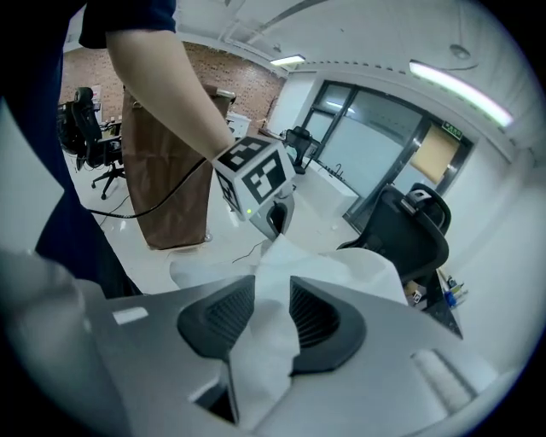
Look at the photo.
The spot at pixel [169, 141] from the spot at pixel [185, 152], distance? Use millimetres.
77 millimetres.
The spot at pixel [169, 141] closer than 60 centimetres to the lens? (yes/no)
Yes.
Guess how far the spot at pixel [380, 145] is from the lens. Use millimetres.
1816 millimetres.
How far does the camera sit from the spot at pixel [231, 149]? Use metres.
0.145 metres.
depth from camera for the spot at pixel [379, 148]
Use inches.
72.6 inches.
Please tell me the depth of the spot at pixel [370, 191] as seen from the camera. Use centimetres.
208.3 centimetres.
